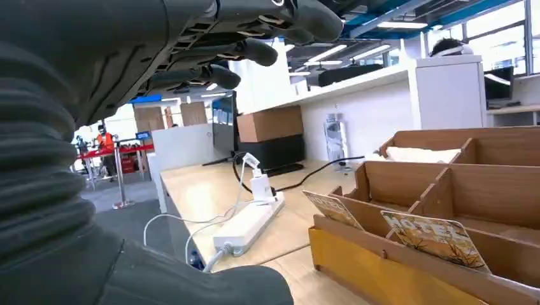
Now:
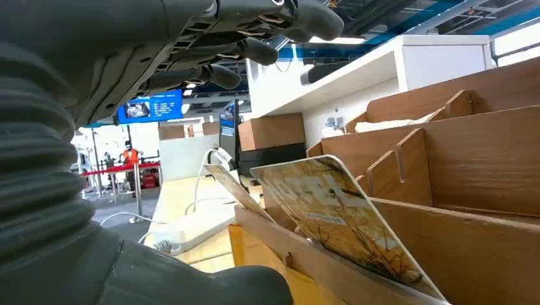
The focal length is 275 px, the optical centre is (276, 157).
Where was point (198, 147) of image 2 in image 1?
[193, 136]
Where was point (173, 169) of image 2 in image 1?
[169, 159]
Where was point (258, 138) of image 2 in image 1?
[260, 131]
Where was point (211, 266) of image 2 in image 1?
[281, 266]
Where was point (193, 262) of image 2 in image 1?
[262, 262]
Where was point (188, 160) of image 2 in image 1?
[183, 149]
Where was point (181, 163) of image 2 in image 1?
[176, 152]
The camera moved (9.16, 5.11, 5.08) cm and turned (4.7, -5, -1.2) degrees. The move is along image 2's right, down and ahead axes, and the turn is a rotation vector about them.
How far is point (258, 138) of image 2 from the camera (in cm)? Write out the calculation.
Match in image 1: (260, 131)
Lens distortion: small
Corrected for the turn = (260, 131) rotated by (-4.7, 5, 1.2) degrees = (284, 154)
Shift in x = 284 - 258 = 26 px
Pixels from centre = 284 - 276 = 8 px
Depth = (focal length * move right - pixels from centre * move ahead) / shift = (275 * 9.16 - 8 * 5.08) / 26 = (2519 - 40.64) / 26 = 2478.36 / 26 = 95.3 cm
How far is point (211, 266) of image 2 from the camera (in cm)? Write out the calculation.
Match in image 1: (281, 266)
Lens distortion: small
Corrected for the turn = (281, 266) rotated by (-4.7, 5, 1.2) degrees = (303, 294)
Shift in x = 303 - 211 = 92 px
Pixels from centre = 303 - 276 = 27 px
Depth = (focal length * move right - pixels from centre * move ahead) / shift = (275 * 9.16 - 27 * 5.08) / 92 = (2519 - 137.16) / 92 = 2381.84 / 92 = 25.9 cm
